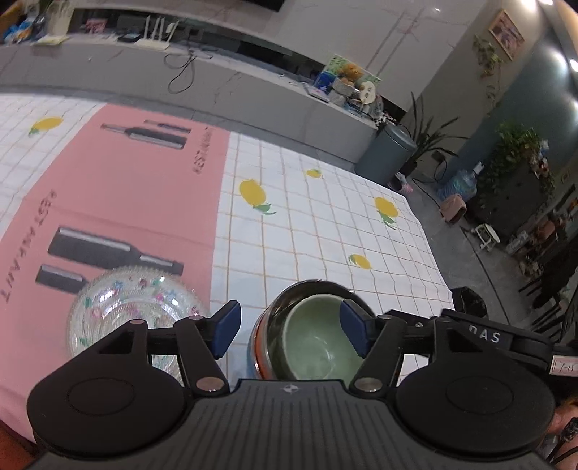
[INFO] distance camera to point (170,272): 0.29 metres
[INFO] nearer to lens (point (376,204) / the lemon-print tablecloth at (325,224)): The lemon-print tablecloth at (325,224)
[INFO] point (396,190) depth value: 1.77 metres
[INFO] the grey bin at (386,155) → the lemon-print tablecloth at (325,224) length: 1.29 metres
